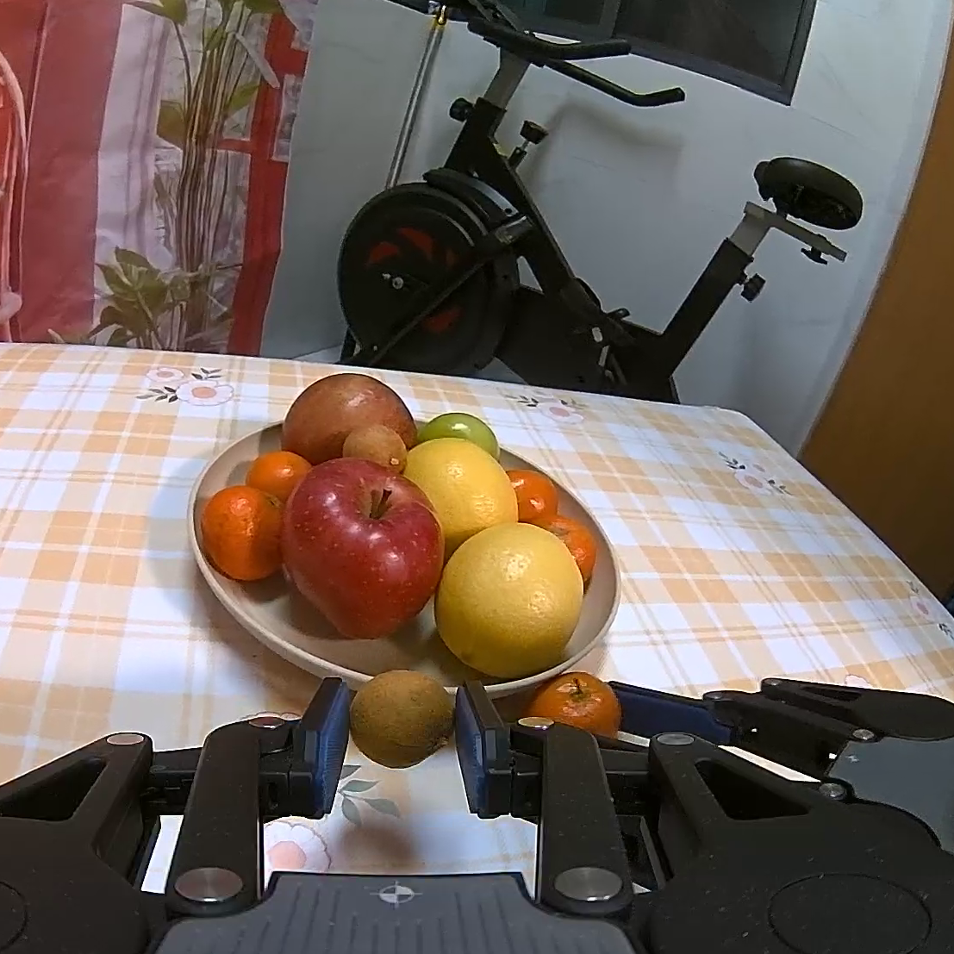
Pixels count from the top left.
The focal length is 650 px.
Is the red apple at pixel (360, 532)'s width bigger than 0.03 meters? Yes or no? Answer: yes
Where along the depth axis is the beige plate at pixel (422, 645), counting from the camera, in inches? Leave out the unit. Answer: 10.2
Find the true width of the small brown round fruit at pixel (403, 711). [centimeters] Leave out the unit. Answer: 2.5
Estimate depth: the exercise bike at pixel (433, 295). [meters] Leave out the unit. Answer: 1.327
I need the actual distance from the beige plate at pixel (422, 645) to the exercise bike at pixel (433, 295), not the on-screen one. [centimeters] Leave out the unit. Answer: 121.6
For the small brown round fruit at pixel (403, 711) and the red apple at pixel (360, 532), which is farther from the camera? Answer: red apple
